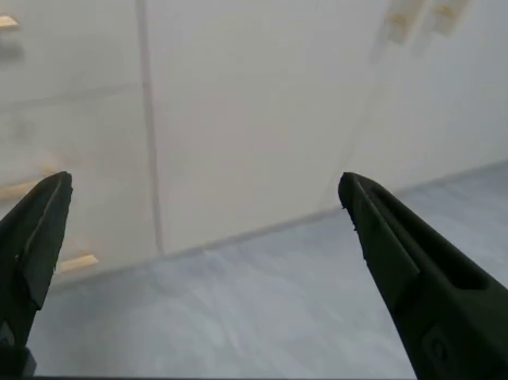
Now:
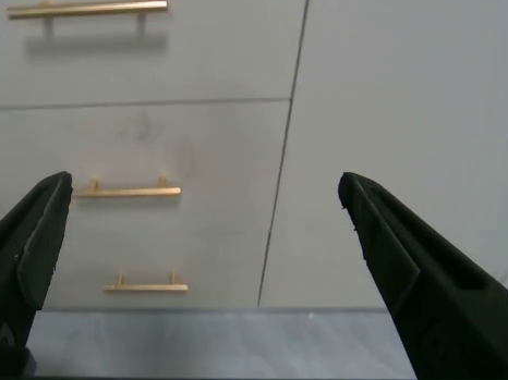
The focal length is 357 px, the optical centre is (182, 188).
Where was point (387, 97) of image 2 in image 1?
[220, 69]
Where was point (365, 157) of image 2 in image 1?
[216, 118]
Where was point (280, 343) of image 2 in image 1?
[186, 281]
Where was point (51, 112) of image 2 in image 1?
out of view
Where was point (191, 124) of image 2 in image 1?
[62, 117]
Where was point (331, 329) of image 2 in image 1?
[223, 258]
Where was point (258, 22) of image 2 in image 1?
[101, 23]
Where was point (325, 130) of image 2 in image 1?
[179, 102]
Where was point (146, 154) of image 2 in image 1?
[26, 150]
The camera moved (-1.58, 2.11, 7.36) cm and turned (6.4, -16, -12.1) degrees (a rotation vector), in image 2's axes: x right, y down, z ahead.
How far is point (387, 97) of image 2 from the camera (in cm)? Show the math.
Match in image 1: (220, 69)
Lens distortion: small
With the camera's turn undone = (220, 69) rotated by (-6.4, 16, 12.1) degrees = (345, 126)
Parallax in x = 345 − 387 = -42 px
Pixels from centre = 345 − 182 = 163 px
Depth = (focal length × move right − pixels from centre × move ahead) ÷ parallax = (357 × (-1.58) − 163 × 7.36) ÷ (-42) = (-564.06 − 1199.68) ÷ (-42) = -1763.74 ÷ (-42) = 42.0 cm
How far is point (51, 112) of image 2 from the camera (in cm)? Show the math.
Match in image 1: out of view, so can't triangulate
Depth by eye ≈ 41.8 cm
